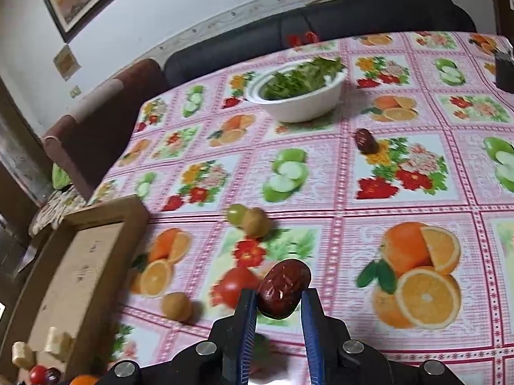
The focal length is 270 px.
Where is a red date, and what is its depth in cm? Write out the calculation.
Location: (284, 286)
Opposite edges: (266, 316), (298, 260)
Apparent size = √((298 - 266)² + (316 - 260)²) = 64 px
Physical size ≈ 3.1 cm
Distance from the camera = focal length · physical size / apparent size = 270 · 3.1 / 64 = 13.1 cm
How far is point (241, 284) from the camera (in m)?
0.19
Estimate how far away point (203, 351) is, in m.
0.08
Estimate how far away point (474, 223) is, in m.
0.18
